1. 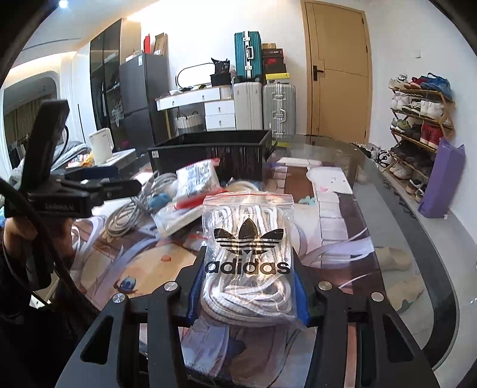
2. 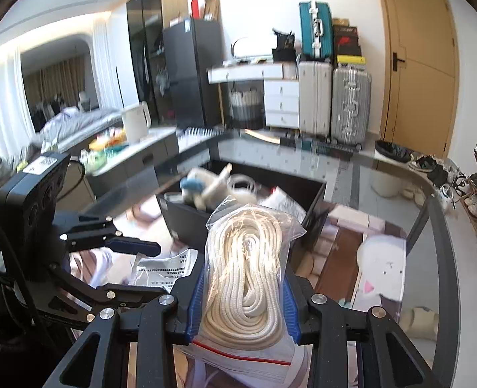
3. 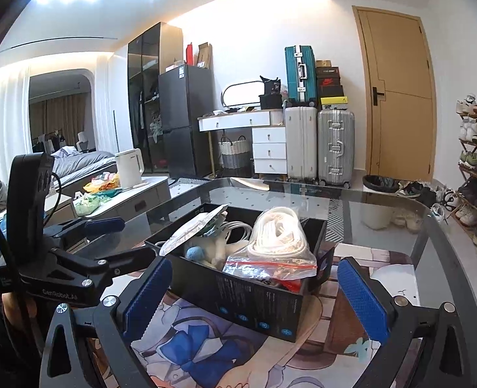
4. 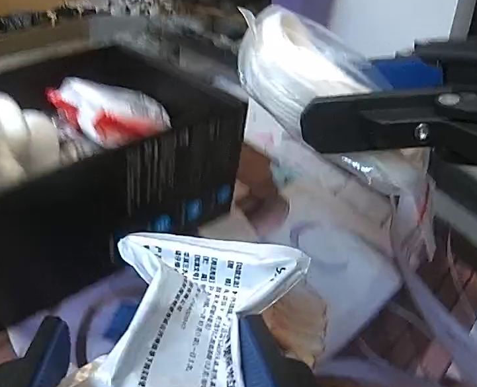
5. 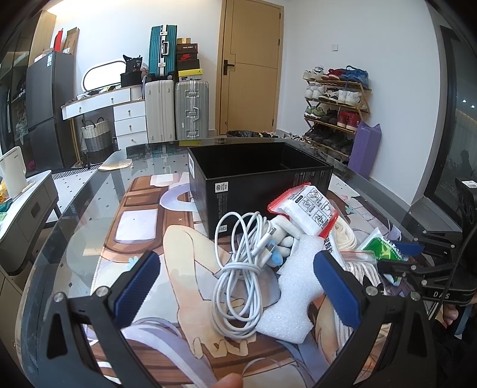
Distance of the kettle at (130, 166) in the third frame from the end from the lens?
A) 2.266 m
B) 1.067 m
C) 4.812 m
B)
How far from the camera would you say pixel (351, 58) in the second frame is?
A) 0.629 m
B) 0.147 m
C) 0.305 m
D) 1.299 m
D)
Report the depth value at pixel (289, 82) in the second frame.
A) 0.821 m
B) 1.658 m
B)
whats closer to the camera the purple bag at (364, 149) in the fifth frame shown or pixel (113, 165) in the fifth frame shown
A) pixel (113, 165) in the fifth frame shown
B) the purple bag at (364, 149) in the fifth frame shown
A)
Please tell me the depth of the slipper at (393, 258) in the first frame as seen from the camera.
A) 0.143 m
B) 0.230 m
A)
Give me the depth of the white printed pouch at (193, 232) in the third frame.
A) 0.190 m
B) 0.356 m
A)
